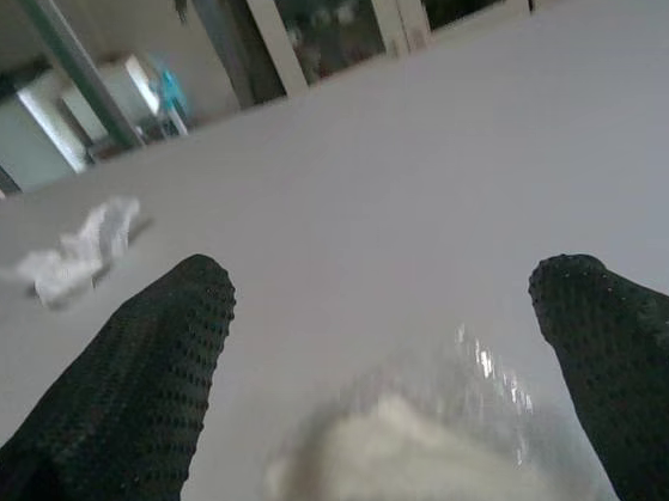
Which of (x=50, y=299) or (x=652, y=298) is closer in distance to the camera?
(x=652, y=298)

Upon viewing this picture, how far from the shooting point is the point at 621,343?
0.239 feet

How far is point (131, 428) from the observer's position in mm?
62

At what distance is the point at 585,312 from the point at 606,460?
0.02 meters

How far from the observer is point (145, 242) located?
16.85 inches

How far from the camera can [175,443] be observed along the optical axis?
7.2cm

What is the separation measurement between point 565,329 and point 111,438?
78 mm

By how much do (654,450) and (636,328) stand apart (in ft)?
0.05

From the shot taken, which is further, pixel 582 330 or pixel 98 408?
pixel 582 330

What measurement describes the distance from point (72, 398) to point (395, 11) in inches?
44.49

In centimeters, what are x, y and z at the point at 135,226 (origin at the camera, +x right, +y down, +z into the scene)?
(-18.7, -2.3, 46.0)

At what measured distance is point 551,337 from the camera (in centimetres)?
9.7

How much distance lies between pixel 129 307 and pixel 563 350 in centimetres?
7.8

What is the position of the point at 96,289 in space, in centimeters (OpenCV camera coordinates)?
(-19.1, 3.2, 39.3)

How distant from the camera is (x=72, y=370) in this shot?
0.07 metres

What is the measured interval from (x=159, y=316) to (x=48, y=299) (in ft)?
1.27

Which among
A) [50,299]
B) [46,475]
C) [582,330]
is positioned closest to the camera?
[46,475]

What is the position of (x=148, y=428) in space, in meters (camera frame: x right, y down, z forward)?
(-0.025, 0.024, 0.066)

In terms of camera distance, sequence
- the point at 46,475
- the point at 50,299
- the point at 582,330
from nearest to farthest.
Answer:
the point at 46,475, the point at 582,330, the point at 50,299

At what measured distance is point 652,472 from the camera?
0.07m

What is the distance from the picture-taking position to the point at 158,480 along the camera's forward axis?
0.221ft

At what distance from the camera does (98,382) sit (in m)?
0.06

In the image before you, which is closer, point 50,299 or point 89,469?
point 89,469
